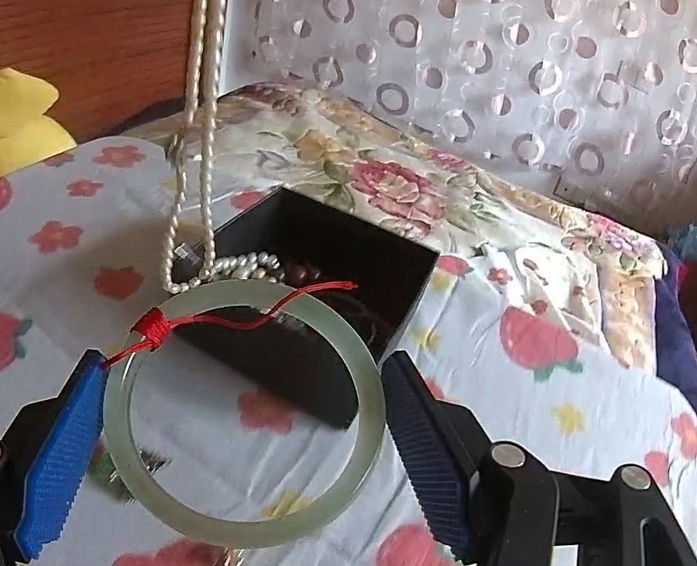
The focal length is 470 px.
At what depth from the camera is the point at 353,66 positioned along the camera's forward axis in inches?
79.43

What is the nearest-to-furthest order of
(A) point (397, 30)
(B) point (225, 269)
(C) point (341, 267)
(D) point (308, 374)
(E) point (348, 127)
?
(D) point (308, 374) < (B) point (225, 269) < (C) point (341, 267) < (E) point (348, 127) < (A) point (397, 30)

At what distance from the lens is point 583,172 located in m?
1.882

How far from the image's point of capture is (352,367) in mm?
122

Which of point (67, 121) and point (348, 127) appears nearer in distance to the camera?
point (67, 121)

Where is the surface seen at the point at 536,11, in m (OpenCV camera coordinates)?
(0.834, -1.058, 1.609)

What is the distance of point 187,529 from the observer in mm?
95

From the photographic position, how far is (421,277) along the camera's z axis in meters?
0.319

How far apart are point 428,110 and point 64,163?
1.849 metres

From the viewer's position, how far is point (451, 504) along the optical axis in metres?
0.079

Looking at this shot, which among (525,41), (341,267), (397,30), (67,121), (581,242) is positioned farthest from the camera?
(397,30)

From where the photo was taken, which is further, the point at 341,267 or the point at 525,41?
the point at 525,41

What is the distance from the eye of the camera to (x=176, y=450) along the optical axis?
8.83 inches

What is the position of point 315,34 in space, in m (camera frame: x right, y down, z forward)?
(-0.115, -1.144, 1.988)

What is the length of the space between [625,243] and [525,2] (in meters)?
1.103

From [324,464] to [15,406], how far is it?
173 millimetres

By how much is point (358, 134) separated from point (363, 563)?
1.244 m

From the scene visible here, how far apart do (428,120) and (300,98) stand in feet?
2.906

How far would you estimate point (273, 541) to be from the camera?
98 millimetres

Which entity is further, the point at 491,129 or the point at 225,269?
the point at 491,129

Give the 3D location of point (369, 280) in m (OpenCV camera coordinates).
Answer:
(0.015, -0.002, 0.340)

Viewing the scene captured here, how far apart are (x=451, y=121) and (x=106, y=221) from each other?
1.897m

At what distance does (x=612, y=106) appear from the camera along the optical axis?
1687 millimetres
